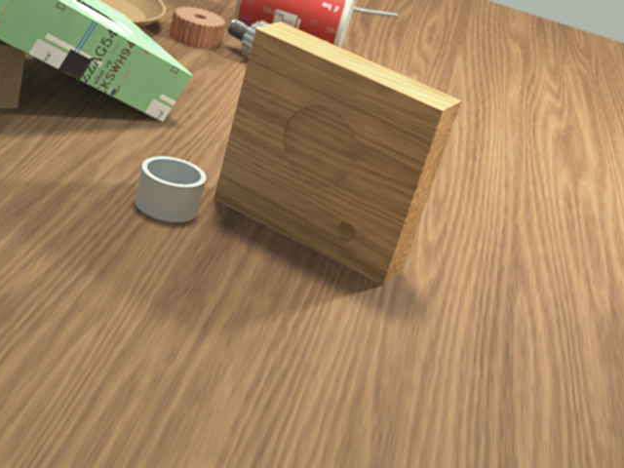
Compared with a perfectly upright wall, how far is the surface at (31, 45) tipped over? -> 0°
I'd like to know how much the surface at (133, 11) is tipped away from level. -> 1°
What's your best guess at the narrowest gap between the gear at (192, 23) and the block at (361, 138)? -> 289mm
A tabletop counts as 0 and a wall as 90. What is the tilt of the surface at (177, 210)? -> 90°
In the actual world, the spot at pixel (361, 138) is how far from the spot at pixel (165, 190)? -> 131mm
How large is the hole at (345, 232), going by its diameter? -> 14mm
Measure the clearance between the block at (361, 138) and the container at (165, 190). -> 19mm
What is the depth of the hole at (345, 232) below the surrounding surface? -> 4mm
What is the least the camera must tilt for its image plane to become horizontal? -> 64°
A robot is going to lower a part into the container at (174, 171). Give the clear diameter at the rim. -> 36mm
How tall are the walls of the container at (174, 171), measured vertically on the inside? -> 23mm
